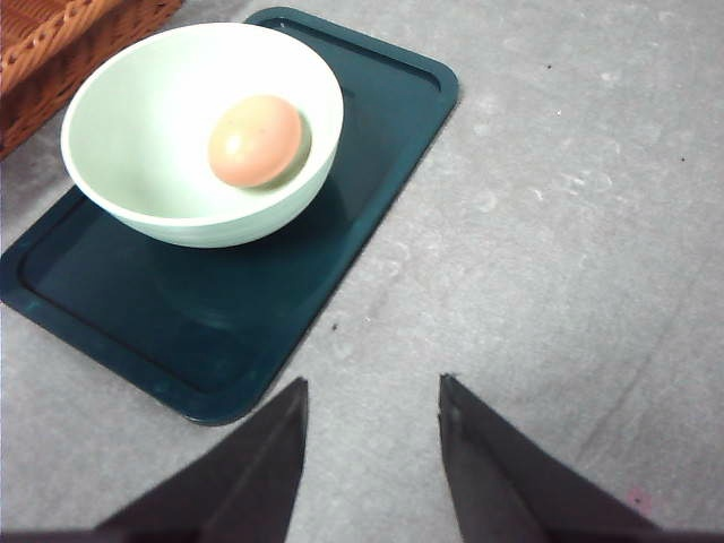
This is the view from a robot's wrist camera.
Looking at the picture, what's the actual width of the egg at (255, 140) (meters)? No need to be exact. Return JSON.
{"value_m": 0.06}
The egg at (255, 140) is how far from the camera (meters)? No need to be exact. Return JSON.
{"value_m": 0.26}
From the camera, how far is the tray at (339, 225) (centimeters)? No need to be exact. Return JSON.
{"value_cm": 29}
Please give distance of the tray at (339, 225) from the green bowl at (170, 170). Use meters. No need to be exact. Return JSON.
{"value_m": 0.10}
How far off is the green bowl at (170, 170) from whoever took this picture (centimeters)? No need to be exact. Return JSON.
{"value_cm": 29}
